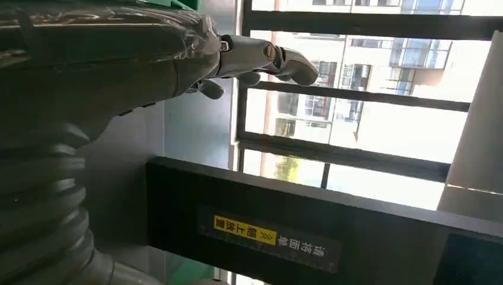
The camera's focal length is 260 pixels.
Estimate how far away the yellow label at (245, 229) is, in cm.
35.8
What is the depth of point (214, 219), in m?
0.35
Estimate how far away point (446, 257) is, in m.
0.26
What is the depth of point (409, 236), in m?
0.27
